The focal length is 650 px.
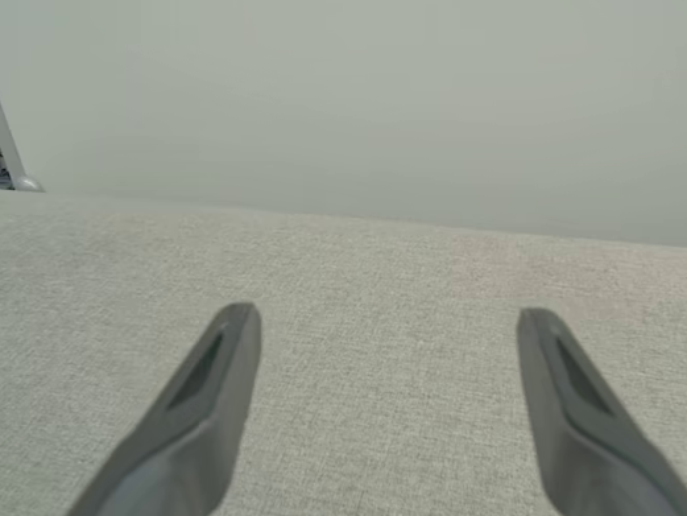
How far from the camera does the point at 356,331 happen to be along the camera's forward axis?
33.6 centimetres

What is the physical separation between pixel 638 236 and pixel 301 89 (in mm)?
375

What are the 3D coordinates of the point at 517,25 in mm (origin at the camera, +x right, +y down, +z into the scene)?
(156, -208, 575)

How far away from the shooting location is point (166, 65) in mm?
713

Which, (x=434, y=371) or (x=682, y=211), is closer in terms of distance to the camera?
(x=434, y=371)

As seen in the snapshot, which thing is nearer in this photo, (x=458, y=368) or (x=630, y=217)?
(x=458, y=368)

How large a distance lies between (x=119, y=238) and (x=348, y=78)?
30.8 centimetres

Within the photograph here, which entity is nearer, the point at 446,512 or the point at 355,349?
the point at 446,512

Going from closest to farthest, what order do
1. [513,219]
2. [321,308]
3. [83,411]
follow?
[83,411], [321,308], [513,219]

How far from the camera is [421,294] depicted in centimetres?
36.7

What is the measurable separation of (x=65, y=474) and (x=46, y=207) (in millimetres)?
298

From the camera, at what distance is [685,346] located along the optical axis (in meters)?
0.317

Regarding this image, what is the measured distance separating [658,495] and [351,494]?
194 millimetres

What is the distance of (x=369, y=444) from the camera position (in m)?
0.270

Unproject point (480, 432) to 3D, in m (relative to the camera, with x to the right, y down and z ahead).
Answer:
(0.058, 0.074, 0.273)

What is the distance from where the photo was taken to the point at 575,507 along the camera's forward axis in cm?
8.0

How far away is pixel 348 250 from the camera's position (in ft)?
1.384

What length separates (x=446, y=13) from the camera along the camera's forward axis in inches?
23.21

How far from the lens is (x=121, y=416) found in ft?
0.959

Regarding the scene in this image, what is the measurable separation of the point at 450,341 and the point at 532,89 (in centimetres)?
36.1

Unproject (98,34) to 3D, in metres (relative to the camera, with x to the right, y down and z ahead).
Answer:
(-0.270, -0.246, 0.721)

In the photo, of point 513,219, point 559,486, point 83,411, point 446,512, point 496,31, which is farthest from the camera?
point 513,219

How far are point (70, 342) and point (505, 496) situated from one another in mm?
232
